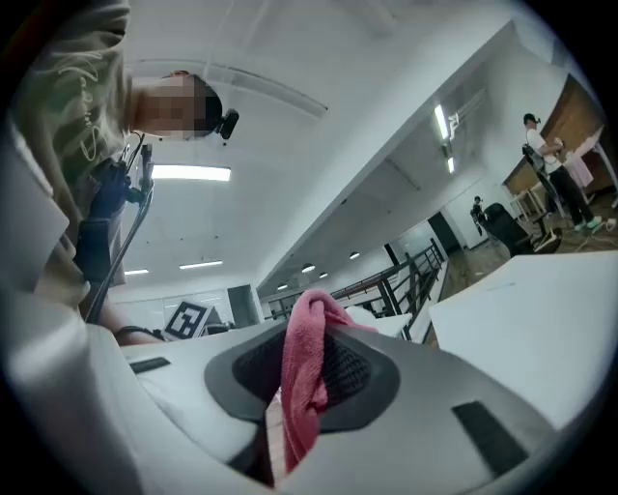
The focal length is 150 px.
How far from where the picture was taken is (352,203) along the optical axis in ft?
14.767

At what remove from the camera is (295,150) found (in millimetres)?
2426

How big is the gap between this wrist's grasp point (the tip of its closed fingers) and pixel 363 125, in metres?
2.064

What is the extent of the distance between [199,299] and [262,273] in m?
2.256

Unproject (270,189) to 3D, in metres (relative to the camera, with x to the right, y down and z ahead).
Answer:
(-0.841, -1.248, 3.161)

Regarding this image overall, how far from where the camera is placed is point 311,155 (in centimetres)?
216.7

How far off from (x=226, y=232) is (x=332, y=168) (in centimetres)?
354.0

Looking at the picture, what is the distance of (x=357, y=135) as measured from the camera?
1.471 m

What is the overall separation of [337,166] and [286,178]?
4.346 ft

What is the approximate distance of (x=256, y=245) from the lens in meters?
4.639

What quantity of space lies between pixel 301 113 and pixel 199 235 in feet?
12.961

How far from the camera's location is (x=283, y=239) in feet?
10.339

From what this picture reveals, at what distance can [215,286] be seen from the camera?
4.290 metres

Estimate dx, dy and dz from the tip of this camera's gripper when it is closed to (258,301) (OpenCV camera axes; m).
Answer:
(-1.734, 1.951, 4.693)

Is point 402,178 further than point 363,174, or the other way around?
point 402,178

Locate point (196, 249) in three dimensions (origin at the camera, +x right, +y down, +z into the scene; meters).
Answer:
(-3.657, 0.180, 4.106)

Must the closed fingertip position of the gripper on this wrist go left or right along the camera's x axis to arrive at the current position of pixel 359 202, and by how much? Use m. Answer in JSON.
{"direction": "right", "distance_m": 1.739}

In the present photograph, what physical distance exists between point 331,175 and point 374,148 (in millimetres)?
683

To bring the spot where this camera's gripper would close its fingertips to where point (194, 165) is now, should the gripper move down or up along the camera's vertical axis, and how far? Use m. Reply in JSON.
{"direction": "up", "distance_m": 0.987}

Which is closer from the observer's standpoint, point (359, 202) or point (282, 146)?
point (282, 146)

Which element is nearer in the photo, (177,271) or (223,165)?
(223,165)

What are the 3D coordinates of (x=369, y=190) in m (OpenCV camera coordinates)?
(1.937, -1.679, 4.207)

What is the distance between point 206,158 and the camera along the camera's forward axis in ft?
6.415

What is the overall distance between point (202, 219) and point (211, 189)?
104.6 centimetres

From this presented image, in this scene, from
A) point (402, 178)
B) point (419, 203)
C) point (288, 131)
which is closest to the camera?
point (288, 131)

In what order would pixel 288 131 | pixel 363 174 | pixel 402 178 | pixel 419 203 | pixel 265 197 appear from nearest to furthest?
1. pixel 363 174
2. pixel 288 131
3. pixel 265 197
4. pixel 402 178
5. pixel 419 203

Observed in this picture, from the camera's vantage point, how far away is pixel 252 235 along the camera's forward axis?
14.938 feet
